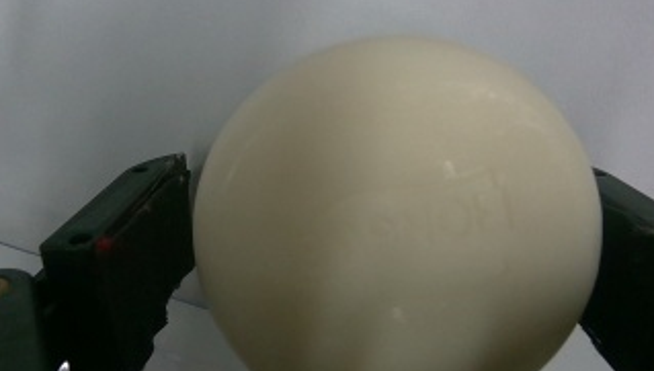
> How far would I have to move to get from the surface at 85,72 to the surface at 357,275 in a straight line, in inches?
around 3.1in
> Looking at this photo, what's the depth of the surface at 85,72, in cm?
around 10.0cm
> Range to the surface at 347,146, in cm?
around 6.8cm
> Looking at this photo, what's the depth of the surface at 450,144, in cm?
around 6.8cm
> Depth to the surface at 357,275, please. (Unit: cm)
around 6.9cm
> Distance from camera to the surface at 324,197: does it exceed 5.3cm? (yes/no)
yes
